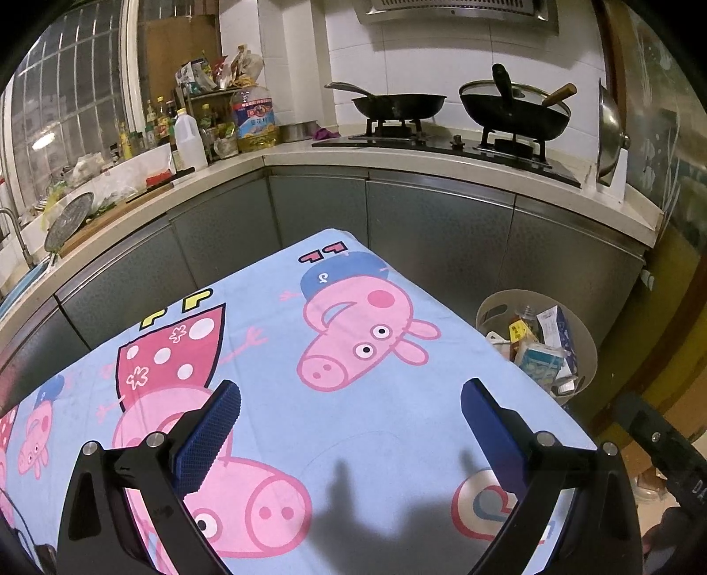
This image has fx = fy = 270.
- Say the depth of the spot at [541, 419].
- Roughly 203 millimeters
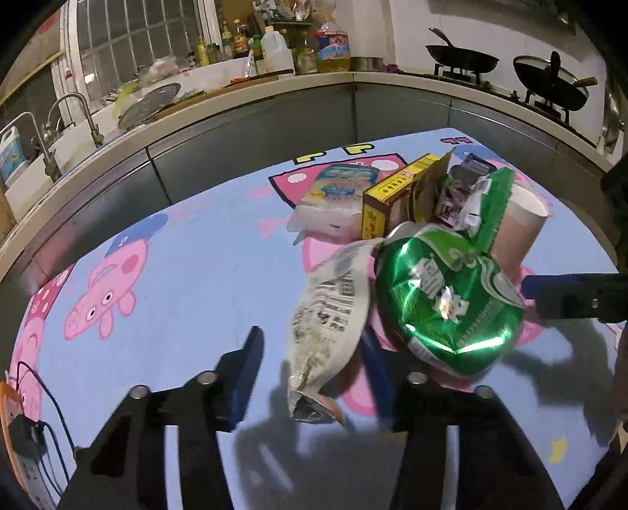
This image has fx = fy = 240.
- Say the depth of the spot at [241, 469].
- Roughly 107 millimeters
